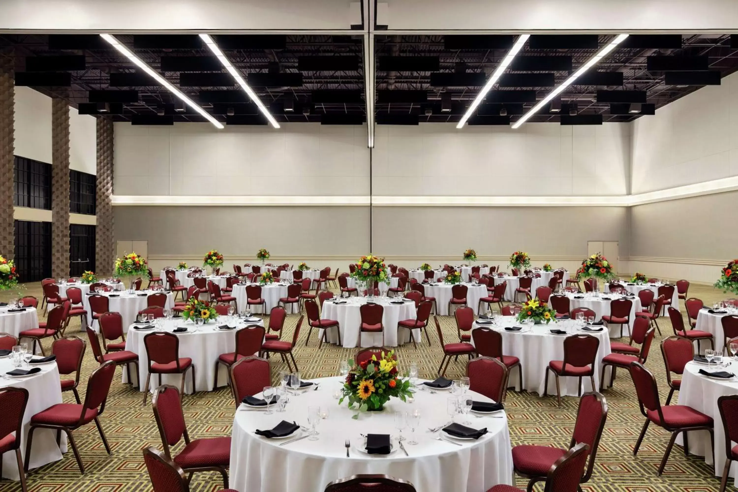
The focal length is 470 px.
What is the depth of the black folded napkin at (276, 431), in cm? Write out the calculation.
Opposite edges: (259, 435), (295, 422)
True span ≈ 24.5 cm
Span in the image = √((295 − 259)² + (435 − 422)²) = 38 px
Depth = focal length × true span / span in the image = 470 × 24.5 / 38 = 303.0 cm
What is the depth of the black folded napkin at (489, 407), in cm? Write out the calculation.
Opposite edges: (471, 406), (503, 408)
True span ≈ 23.6 cm
Span in the image = √((503 − 471)² + (408 − 406)²) = 32 px
Depth = focal length × true span / span in the image = 470 × 23.6 / 32 = 346.6 cm
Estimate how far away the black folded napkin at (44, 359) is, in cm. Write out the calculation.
Opposite edges: (28, 361), (56, 357)
True span ≈ 28.2 cm
Span in the image = √((56 − 28)² + (361 − 357)²) = 28 px
Depth = focal length × true span / span in the image = 470 × 28.2 / 28 = 473.4 cm
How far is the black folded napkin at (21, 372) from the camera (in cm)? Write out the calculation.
Opposite edges: (5, 373), (40, 371)
True span ≈ 32.2 cm
Span in the image = √((40 − 5)² + (373 − 371)²) = 35 px
Depth = focal length × true span / span in the image = 470 × 32.2 / 35 = 432.4 cm
